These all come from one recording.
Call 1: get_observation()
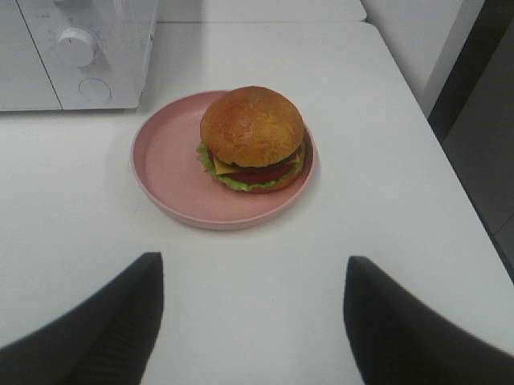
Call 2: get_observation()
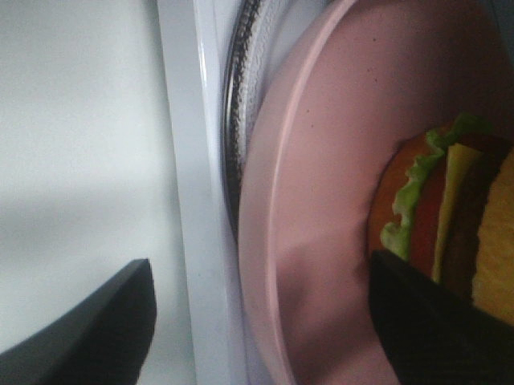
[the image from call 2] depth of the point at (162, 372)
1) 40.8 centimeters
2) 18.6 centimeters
2
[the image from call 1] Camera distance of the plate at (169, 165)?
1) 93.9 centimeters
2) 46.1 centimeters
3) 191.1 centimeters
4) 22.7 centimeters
2
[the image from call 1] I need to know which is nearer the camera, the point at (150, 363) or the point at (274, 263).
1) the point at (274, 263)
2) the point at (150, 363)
2
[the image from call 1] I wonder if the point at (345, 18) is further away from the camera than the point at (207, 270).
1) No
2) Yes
2
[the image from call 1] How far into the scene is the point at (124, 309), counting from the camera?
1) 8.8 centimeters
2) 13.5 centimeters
1
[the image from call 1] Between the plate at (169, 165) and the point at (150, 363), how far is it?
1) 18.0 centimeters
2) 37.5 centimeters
2
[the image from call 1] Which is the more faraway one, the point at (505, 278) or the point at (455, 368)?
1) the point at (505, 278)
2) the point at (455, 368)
1
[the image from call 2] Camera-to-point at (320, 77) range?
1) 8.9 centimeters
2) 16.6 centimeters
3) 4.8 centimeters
2
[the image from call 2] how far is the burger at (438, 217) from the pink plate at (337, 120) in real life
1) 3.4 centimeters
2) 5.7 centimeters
2
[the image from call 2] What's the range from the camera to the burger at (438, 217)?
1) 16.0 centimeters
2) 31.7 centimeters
1
